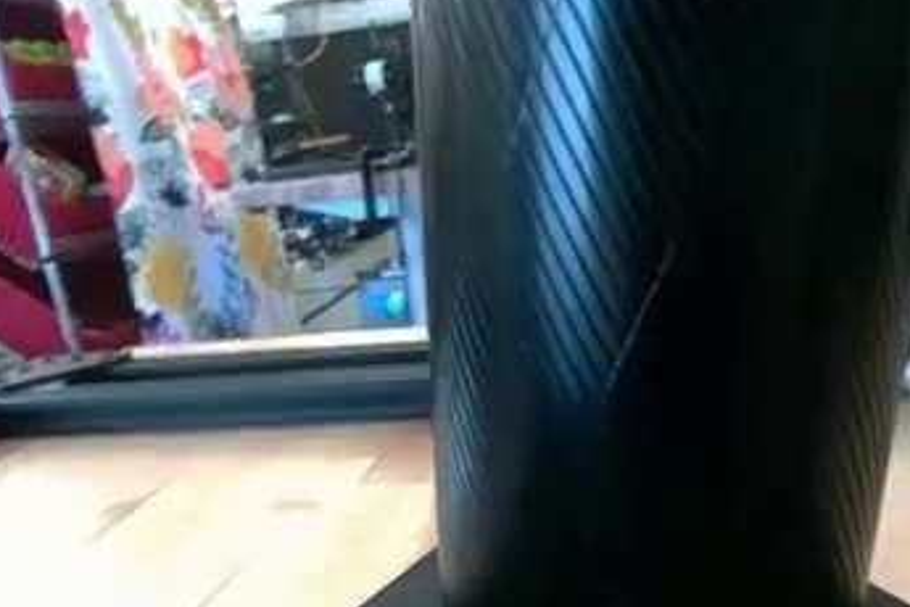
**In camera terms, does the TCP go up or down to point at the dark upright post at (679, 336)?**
For the jaws to point directly at the dark upright post at (679, 336), the camera frame direction is up.

